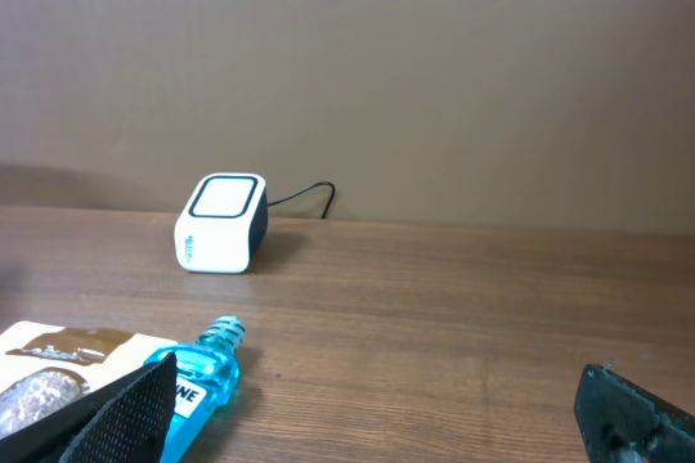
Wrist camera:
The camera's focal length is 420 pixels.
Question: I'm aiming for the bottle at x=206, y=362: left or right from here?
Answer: Aligning the TCP with the bottle at x=206, y=362 requires a shift to the left.

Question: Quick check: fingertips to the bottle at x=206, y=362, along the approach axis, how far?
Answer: Along the tool axis, the bottle at x=206, y=362 sits beyond the tool tip by 166 mm.

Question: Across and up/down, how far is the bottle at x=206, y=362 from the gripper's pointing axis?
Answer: Aligning the claw with the bottle at x=206, y=362 in the gripper's frame takes 126 mm left and 145 mm down.

